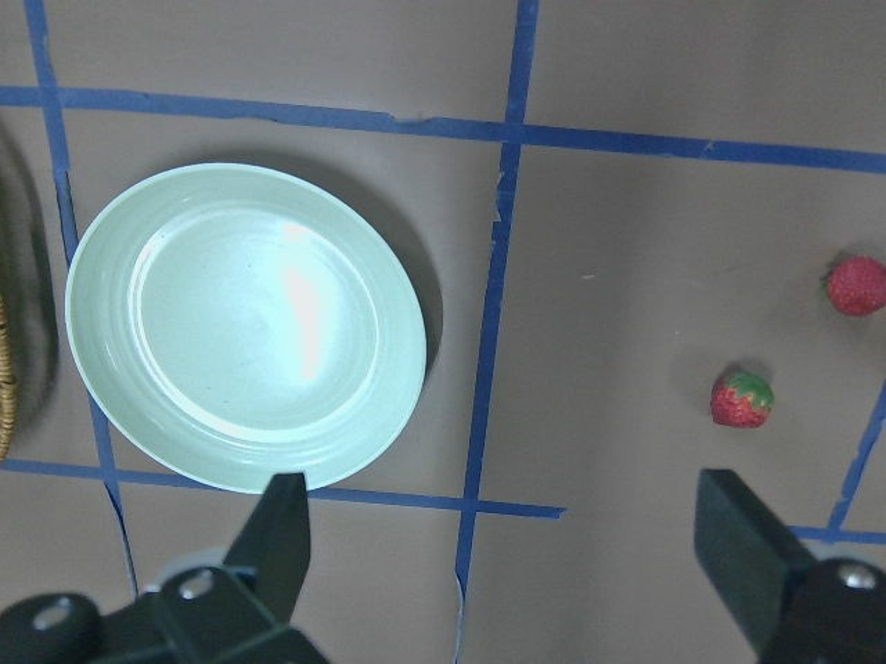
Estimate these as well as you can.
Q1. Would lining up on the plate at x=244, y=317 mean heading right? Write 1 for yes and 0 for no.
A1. 0

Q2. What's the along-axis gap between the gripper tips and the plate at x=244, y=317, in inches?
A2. Still 8.3 in.

